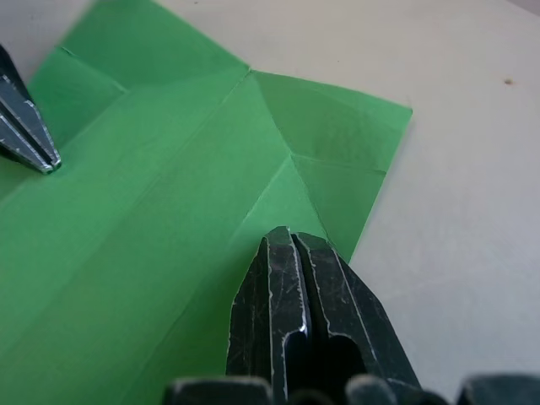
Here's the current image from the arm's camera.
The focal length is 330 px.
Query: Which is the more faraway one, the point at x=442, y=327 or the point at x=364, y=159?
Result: point at x=364, y=159
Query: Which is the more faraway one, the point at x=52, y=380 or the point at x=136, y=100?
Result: point at x=136, y=100
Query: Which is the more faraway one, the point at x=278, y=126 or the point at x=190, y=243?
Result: point at x=278, y=126
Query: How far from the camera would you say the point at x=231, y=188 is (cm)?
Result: 11.3
